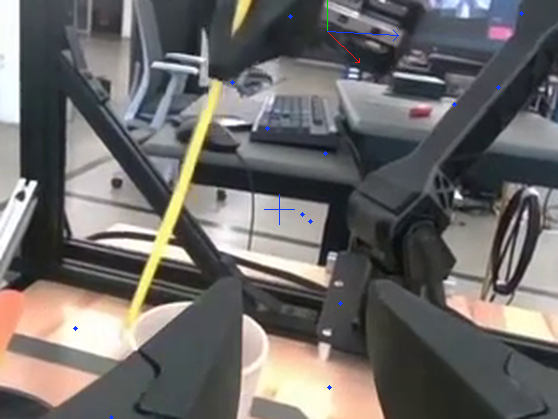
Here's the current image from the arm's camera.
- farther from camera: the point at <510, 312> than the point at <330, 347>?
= yes
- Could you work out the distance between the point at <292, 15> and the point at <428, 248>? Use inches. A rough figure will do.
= 11
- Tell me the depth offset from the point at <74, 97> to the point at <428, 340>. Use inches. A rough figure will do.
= -18
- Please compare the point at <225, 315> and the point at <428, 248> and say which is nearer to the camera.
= point at <225, 315>
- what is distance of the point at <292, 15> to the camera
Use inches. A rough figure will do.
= 12
